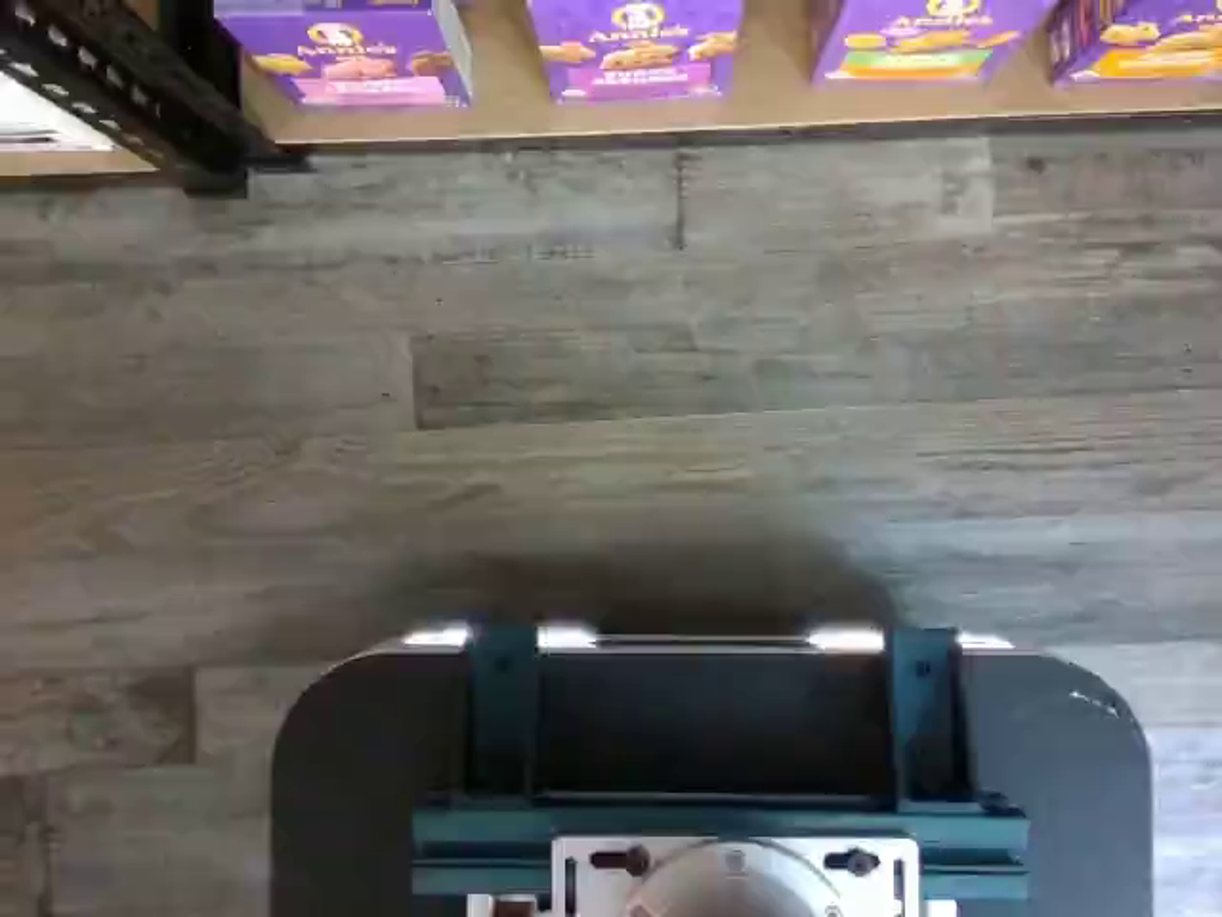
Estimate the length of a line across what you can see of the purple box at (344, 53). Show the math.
Real size ~ 17.0 cm
Opposite edges: (249, 53), (470, 53)
Size in the image = 470 - 249 = 221 px
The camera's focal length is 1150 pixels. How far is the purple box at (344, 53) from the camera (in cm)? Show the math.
Depth = focal length * real size / size in the image = 1150 * 17.0 / 221 = 88.5 cm
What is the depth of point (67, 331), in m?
1.000
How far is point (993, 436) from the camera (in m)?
0.978
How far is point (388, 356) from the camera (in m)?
0.992
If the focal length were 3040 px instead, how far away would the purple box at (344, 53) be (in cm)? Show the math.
Depth = focal length * real size / size in the image = 3040 * 17.0 / 221 = 233.8 cm
